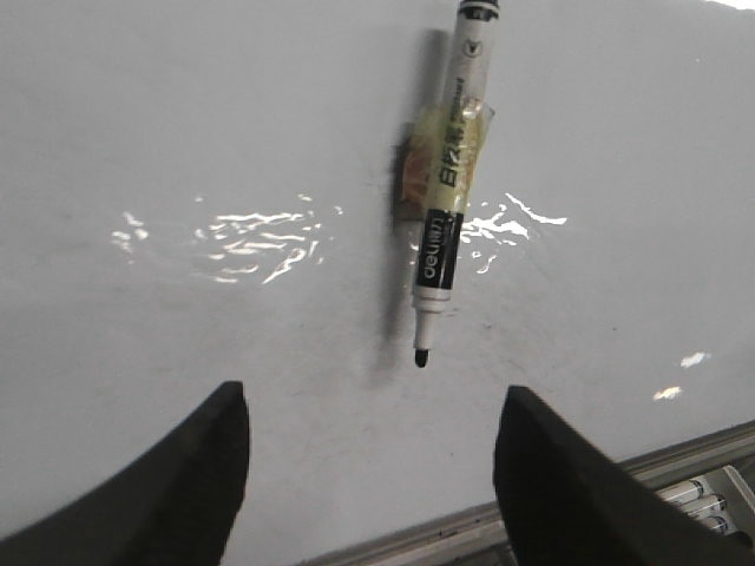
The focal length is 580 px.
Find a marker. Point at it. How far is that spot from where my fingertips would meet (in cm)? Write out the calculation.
Where the fingertips would meet: pixel (376, 424), depth ≈ 11.6 cm
Marker: pixel (465, 114), depth ≈ 21.2 cm
Forward = object depth - fingertip depth = 21.2 - 11.6 = 9.6 cm
Right of the fingertips ≈ 3.2 cm
Down from the fingertips ≈ -8.6 cm
Distance = √(forward² + right² + down²) = √(9.6² + 3.2² + (-8.6)²) = 13.3 cm
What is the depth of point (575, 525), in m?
0.079
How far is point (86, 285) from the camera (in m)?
0.178
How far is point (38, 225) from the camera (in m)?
0.171
